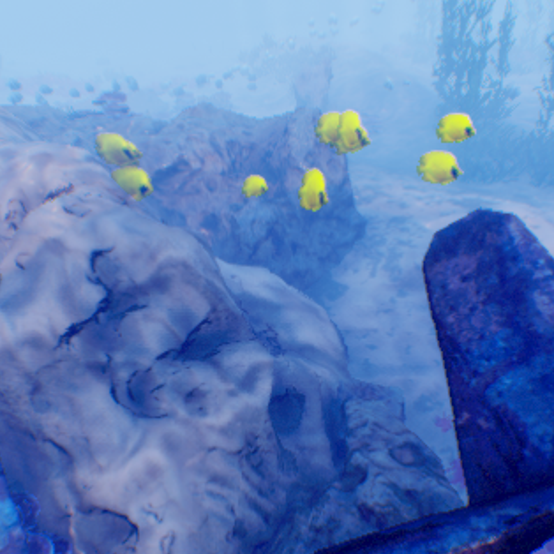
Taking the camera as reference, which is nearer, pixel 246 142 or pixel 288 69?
pixel 246 142

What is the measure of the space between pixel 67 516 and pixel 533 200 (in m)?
15.8

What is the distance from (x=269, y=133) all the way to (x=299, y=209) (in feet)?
8.07

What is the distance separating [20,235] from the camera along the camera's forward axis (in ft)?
23.5

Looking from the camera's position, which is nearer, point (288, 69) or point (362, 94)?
point (362, 94)

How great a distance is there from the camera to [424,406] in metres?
10.8

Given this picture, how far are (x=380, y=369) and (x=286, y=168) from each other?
5.23m

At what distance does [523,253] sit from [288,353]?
473 centimetres

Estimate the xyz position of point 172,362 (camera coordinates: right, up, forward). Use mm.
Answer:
(-1350, -1129, 7175)

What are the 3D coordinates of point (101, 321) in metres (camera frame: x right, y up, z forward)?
(-2.21, -0.60, 7.09)

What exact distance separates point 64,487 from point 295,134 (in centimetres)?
956

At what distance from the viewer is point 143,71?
47621 mm

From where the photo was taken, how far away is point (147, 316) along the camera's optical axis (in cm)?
717

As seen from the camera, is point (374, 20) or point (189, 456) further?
point (374, 20)

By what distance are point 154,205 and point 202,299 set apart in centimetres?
322

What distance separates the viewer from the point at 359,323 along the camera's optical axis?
12.0 metres

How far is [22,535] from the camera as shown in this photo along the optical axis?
16.5 ft

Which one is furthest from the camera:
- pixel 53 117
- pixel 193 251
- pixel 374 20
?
pixel 374 20

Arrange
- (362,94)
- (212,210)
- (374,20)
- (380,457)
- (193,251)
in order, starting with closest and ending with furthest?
(380,457) < (193,251) < (212,210) < (362,94) < (374,20)

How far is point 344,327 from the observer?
11.9 meters

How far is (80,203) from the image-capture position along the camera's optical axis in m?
7.62

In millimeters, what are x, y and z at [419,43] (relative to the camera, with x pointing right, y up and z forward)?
(10277, 16602, 43110)

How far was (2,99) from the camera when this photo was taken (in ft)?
115
